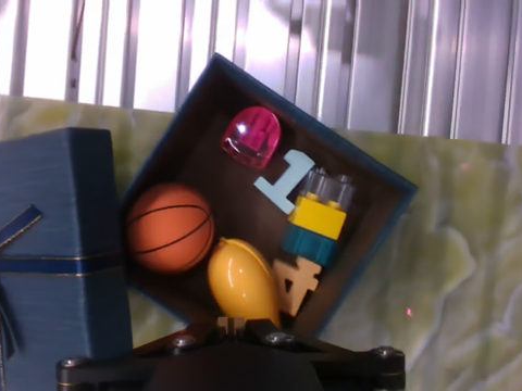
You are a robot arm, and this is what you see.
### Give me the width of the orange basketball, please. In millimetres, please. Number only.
55

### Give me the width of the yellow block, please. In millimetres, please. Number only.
19

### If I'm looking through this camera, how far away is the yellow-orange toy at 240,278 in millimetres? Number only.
328

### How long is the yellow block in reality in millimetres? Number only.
34

